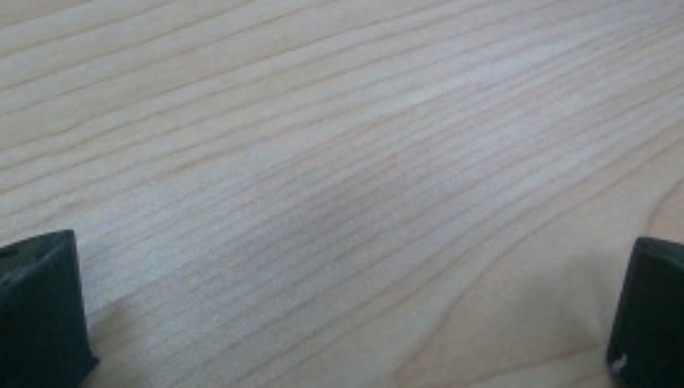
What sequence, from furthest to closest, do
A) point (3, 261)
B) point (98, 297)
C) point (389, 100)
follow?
point (389, 100), point (98, 297), point (3, 261)

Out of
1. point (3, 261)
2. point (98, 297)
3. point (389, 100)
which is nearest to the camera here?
point (3, 261)

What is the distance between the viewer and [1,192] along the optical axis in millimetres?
104

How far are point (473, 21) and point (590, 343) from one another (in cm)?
7.7

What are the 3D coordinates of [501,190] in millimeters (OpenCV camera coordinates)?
(32, -1, 114)

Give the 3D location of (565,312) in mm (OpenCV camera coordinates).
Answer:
(40, 22, 102)

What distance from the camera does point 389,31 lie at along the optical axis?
0.13 meters

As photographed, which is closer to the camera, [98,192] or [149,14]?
[98,192]

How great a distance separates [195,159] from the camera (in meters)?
0.11

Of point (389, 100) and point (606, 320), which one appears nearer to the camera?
point (606, 320)

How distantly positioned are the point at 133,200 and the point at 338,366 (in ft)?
0.17

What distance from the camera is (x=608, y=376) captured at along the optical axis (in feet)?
0.32

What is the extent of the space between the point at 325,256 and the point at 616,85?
78mm

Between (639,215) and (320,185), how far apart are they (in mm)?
63

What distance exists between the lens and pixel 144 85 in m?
0.12

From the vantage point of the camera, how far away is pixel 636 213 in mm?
114

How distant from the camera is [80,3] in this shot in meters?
0.13

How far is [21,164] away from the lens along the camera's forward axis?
0.11 meters

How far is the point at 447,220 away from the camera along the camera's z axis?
10.9 centimetres

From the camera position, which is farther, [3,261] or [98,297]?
[98,297]

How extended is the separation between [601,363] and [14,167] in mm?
117

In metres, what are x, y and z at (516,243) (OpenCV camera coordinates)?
(0.033, 0.010, 0.108)

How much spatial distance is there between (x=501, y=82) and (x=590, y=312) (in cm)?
5.3
